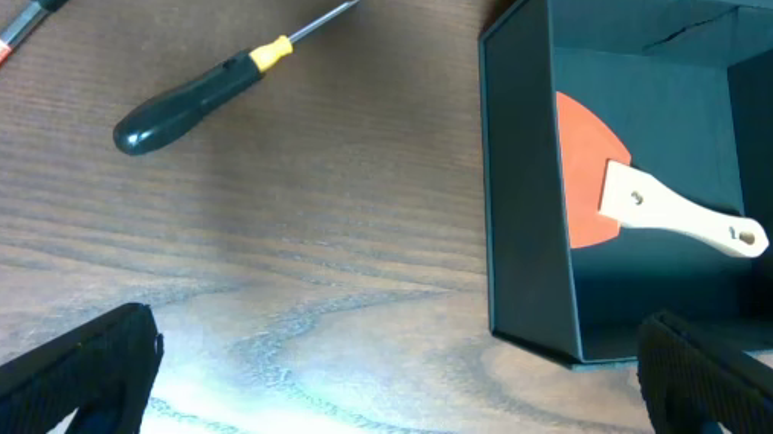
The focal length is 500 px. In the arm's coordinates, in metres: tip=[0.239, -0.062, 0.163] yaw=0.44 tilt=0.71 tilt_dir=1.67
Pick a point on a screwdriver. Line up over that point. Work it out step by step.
Screwdriver: pixel (156, 124)
Spot straight below the gripper: (305, 289)
Error right in the picture ~ -0.077 m
Error up in the picture ~ 0.079 m
Picture right, in the arm's axes = (cos(yaw), sin(yaw)) = (cos(0.44), sin(0.44)) = (0.905, 0.426)
Picture up, in the arm's axes = (-sin(yaw), cos(yaw)) = (-0.426, 0.905)
Move = error right * picture right + error up * picture up = -0.077 * (0.905, 0.426) + 0.079 * (-0.426, 0.905) = (-0.103, 0.039) m
New position = tip + move = (0.239, -0.062) + (-0.103, 0.039) = (0.136, -0.023) m
Length of the move = sqrt((-0.103)**2 + 0.039**2) = 0.110 m
Lined up before the move (within 0.02 m)? 0.110 >= 0.02, so no
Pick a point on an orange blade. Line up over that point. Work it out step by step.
Orange blade: pixel (592, 145)
Spot straight below the gripper: (305, 289)
Error right in the picture ~ 0.169 m
Error up in the picture ~ 0.087 m
Picture right, in the arm's axes = (cos(yaw), sin(yaw)) = (cos(0.44), sin(0.44)) = (0.905, 0.426)
Picture up, in the arm's axes = (-sin(yaw), cos(yaw)) = (-0.426, 0.905)
Move = error right * picture right + error up * picture up = 0.169 * (0.905, 0.426) + 0.087 * (-0.426, 0.905) = (0.116, 0.151) m
New position = tip + move = (0.239, -0.062) + (0.116, 0.151) = (0.355, 0.089) m
Length of the move = sqrt(0.116**2 + 0.151**2) = 0.190 m
Lined up before the move (within 0.02 m)? 0.190 >= 0.02, so no
